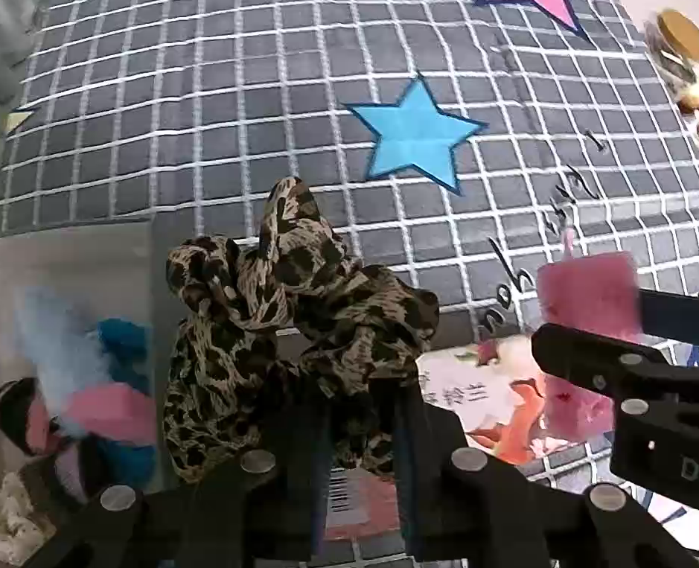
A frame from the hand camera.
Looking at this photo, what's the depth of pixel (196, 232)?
Approx. 373 mm.
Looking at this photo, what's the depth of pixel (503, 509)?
Approx. 67 mm.
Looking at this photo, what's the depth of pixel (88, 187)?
Approx. 375 mm.
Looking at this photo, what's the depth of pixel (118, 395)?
Approx. 244 mm.
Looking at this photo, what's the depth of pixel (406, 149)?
Approx. 408 mm.
